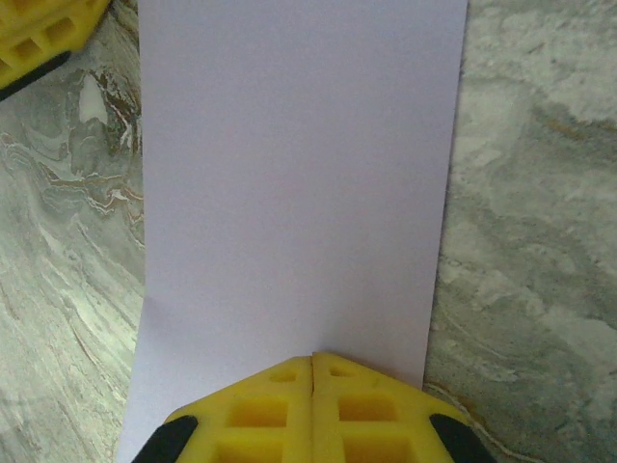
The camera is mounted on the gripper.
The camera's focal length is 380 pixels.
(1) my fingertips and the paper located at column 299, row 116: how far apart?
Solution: around 2.5 inches
